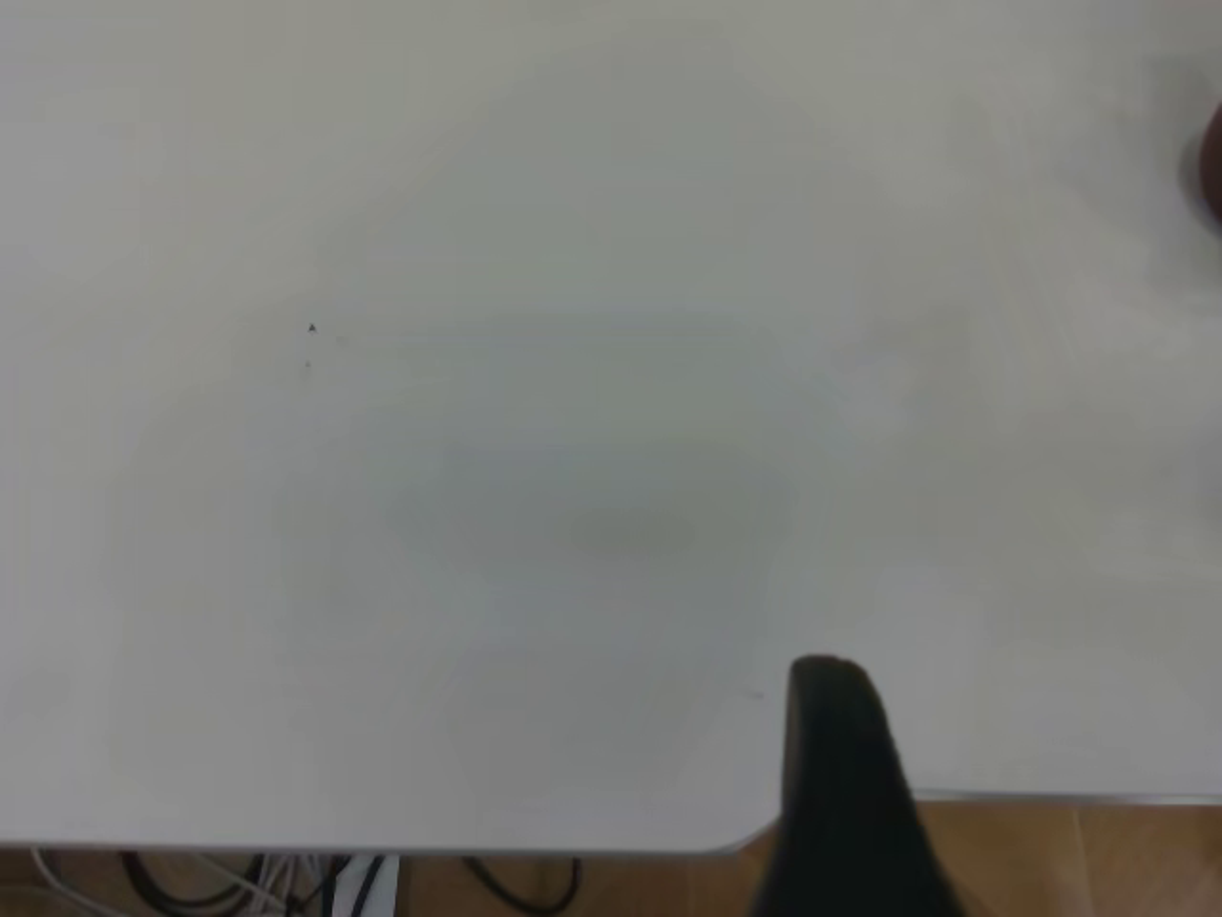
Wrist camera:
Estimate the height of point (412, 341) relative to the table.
0.0 centimetres.
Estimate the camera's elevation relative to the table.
47.0 centimetres.
